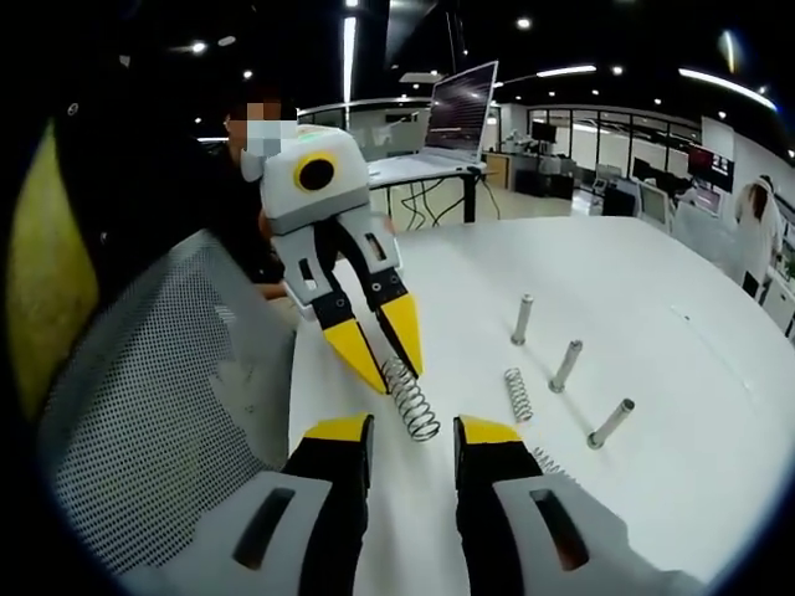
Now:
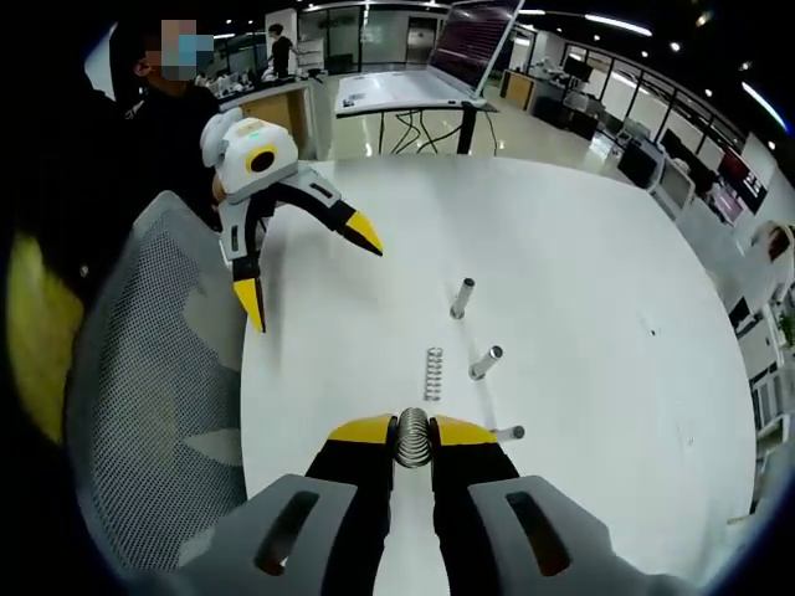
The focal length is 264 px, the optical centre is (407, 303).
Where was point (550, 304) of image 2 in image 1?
[595, 317]
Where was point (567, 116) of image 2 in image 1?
[545, 183]
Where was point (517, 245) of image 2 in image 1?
[548, 279]
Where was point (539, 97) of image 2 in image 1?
[517, 171]
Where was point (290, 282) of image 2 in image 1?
hidden
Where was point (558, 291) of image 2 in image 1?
[597, 306]
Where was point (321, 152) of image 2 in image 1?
hidden
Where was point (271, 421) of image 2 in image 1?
hidden
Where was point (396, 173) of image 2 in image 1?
[420, 243]
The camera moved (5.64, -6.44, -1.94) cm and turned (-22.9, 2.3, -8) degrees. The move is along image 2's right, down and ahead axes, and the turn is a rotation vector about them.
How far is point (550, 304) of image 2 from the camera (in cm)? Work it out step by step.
Match in image 1: (595, 317)
Lens distortion: too large to triangulate
Estimated depth ≈ 30.8 cm
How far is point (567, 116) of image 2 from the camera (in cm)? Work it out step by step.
Match in image 1: (545, 183)
Lens distortion: too large to triangulate
Estimated depth ≈ 293.7 cm
